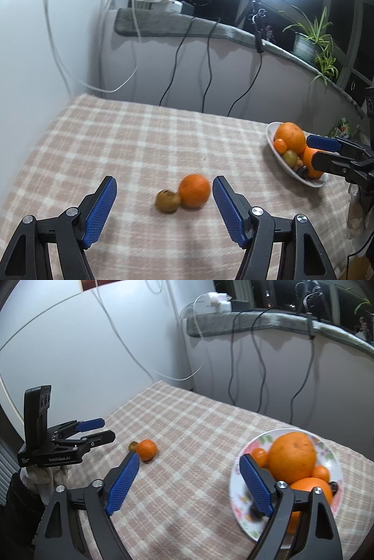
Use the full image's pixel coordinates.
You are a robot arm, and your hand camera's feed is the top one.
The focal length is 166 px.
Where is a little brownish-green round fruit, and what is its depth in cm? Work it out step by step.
Pixel: (167, 200)
Opposite edges: (154, 200), (180, 203)
Apparent size = √((180 − 154)² + (203 − 200)²) = 26 px
Physical size ≈ 2.8 cm
Depth = focal length × physical size ÷ apparent size = 166 × 2.8 ÷ 26 = 17.9 cm
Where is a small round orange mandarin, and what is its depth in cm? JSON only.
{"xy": [194, 191], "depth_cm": 17.1}
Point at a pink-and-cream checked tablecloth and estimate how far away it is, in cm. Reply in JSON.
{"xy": [124, 144], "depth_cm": 24.4}
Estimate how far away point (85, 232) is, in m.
0.062
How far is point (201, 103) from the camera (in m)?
0.538
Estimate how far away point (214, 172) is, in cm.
23.1
